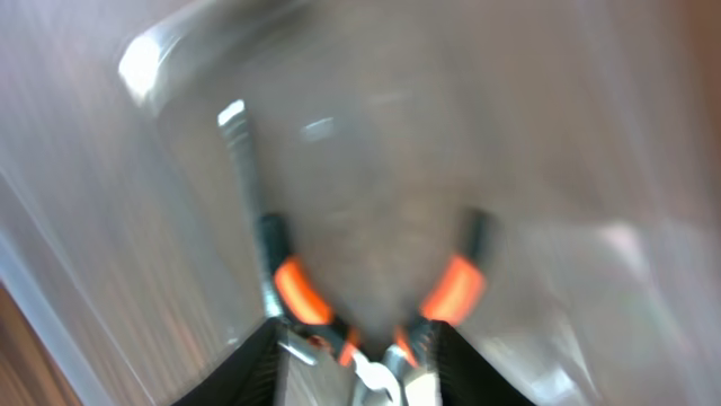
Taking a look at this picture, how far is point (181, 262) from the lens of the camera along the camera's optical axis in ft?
0.698

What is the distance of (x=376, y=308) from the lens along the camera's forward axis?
211mm

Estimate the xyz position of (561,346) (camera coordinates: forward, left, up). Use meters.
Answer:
(0.209, -0.118, -0.084)

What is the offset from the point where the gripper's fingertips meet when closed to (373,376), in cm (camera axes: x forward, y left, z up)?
(12.2, -1.0, -6.9)

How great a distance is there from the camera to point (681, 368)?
208 millimetres

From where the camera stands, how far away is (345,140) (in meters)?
0.195

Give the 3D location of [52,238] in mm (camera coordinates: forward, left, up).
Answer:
(215, 181, -22)

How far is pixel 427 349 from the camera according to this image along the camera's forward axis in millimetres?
210

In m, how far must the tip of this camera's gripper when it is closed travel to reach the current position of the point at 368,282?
0.114

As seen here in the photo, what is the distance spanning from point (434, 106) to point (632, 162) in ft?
0.353

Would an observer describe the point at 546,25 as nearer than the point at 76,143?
Yes

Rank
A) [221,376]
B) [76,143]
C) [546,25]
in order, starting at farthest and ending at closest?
[76,143], [546,25], [221,376]

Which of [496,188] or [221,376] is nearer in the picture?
[221,376]

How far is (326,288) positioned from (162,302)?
0.328 feet

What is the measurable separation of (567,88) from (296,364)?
8.45 inches

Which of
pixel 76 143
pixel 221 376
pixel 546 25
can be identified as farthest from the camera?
pixel 76 143

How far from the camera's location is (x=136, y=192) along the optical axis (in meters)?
0.207

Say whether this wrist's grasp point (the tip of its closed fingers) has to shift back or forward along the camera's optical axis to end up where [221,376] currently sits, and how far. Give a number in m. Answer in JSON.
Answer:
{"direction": "back", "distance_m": 0.031}

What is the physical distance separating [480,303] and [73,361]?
0.836 feet

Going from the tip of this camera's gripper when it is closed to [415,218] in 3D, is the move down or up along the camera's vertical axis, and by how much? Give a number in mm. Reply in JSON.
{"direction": "up", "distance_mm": 26}

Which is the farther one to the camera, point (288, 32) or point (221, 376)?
point (288, 32)

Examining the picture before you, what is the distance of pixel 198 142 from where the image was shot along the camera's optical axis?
199 millimetres

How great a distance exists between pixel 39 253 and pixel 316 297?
0.170 meters

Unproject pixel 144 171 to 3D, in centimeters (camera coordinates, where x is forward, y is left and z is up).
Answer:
(20.4, 11.9, 1.7)

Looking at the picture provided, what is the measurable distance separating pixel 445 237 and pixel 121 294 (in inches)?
7.70

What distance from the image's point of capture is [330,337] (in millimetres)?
200

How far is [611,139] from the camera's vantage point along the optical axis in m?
0.187
